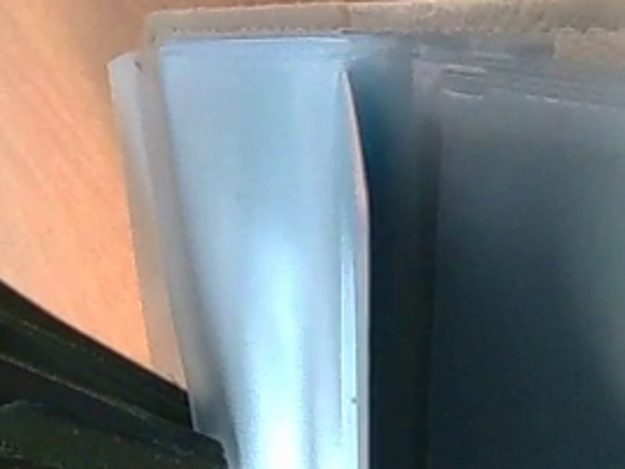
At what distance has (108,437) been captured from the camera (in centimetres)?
13.8

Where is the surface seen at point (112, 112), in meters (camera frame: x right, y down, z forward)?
(-0.044, -0.027, 0.211)

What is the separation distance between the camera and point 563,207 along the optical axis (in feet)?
0.27

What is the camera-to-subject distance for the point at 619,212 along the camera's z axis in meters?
0.08

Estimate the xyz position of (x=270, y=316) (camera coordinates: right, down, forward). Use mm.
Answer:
(-6, 12, 132)

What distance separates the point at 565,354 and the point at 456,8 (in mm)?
38

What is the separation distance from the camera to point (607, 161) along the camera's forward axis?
0.08 m

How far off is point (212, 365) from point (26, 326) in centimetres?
3.1

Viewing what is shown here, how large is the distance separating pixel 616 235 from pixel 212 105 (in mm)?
72

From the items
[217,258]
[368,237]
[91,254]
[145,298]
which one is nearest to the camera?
[368,237]

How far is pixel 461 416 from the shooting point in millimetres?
100

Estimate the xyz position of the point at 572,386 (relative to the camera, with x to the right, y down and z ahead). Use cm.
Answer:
(2.4, 1.4, 8.4)

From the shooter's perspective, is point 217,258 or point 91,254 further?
point 91,254

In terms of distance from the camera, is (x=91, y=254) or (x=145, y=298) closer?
(x=145, y=298)

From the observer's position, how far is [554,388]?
0.09 meters

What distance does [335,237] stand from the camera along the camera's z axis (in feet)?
0.37

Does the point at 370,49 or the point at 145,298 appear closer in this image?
the point at 370,49

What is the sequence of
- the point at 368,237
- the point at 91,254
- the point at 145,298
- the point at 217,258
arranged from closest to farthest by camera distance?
the point at 368,237 → the point at 217,258 → the point at 145,298 → the point at 91,254

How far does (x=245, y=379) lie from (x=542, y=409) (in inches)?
2.56

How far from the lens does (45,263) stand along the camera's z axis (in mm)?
326

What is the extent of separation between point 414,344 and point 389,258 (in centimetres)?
1.0

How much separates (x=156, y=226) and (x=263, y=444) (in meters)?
0.04

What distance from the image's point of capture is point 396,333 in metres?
0.10
